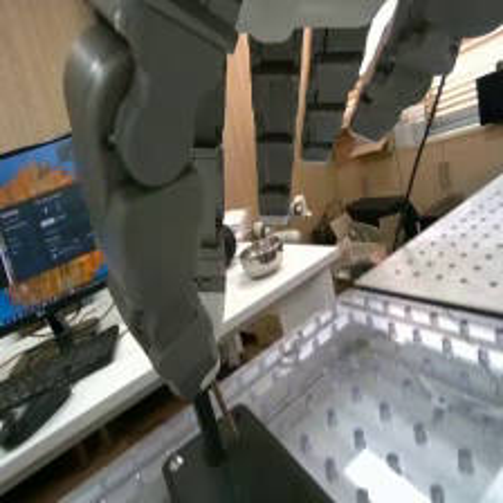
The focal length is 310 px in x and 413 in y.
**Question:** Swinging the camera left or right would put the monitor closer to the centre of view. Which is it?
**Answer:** left

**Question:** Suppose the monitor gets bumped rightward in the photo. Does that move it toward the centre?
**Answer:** yes

